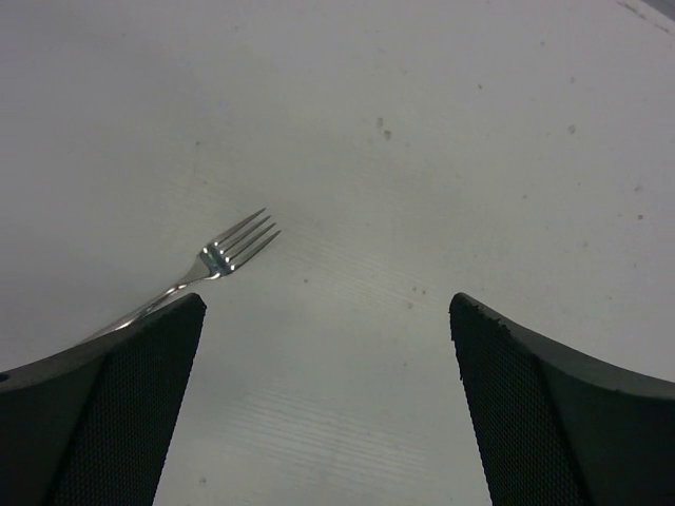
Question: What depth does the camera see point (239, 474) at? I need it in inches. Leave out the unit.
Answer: 11.2

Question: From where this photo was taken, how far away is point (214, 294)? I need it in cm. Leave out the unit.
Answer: 28.6

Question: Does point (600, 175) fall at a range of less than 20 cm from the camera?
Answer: nope

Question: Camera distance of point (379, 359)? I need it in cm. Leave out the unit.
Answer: 31.4

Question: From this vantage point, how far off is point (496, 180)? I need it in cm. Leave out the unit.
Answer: 34.8

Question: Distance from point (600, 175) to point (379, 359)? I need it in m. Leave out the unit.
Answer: 0.268

